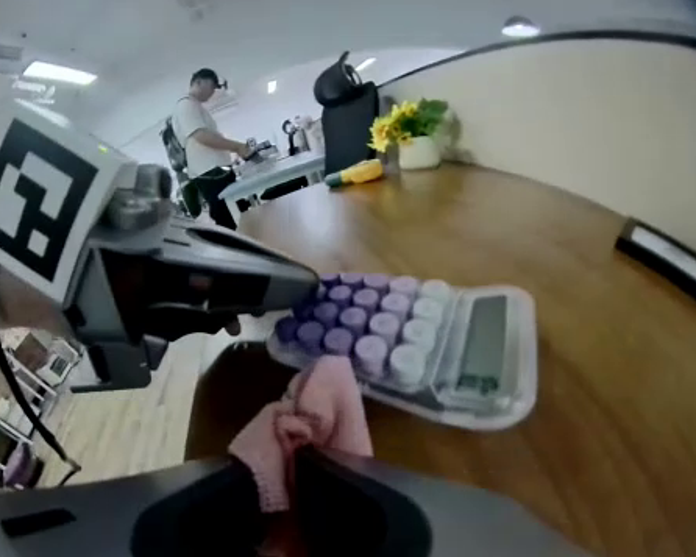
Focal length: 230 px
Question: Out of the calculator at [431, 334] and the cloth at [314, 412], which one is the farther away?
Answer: The calculator

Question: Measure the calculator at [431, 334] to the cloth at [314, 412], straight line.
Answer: Approx. 7.3 cm

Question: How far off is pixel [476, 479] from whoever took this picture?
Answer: Approx. 8.3 cm

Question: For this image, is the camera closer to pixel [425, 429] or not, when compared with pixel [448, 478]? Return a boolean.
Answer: False

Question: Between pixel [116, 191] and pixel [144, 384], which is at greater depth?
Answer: Pixel [144, 384]

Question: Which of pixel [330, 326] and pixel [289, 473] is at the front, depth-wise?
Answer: Pixel [289, 473]

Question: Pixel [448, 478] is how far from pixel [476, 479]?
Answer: Approx. 1.4 cm

